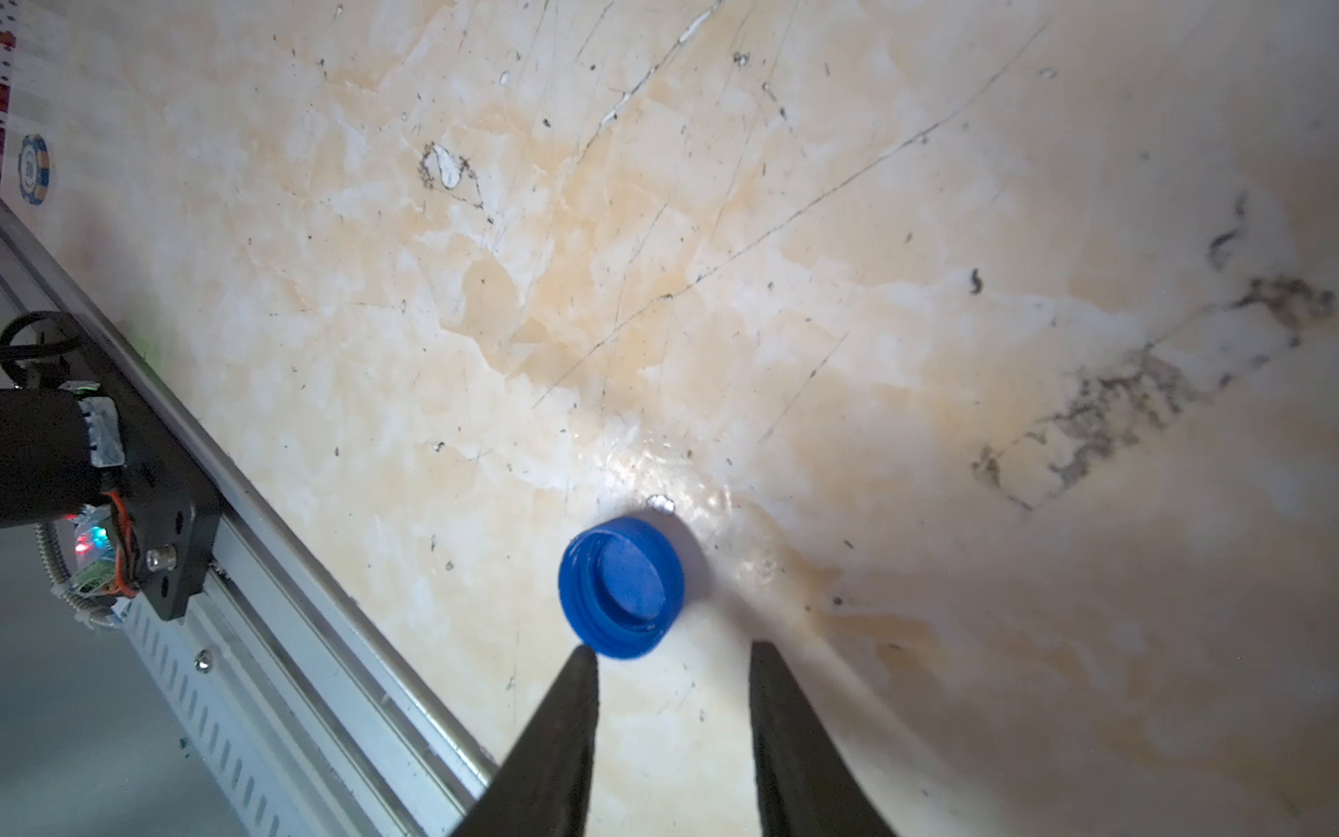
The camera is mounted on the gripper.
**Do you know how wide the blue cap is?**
Around 34 millimeters.

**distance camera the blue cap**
Around 128 millimeters.

